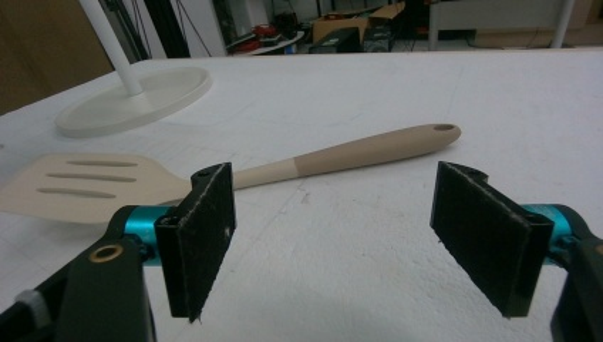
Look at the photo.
> Taking depth into account, what's the distance between the surface at x=93, y=203 and the surface at x=411, y=117, in cm? Roughly is fine.
24cm.
> Taking depth into account, what's the distance between the surface at x=592, y=225 and the surface at x=596, y=124, in cm? Roughly is fine.
11cm.
> Taking depth into account, what's the distance between the surface at x=313, y=128 and the surface at x=525, y=101, in cm? Roughly is fine.
18cm.
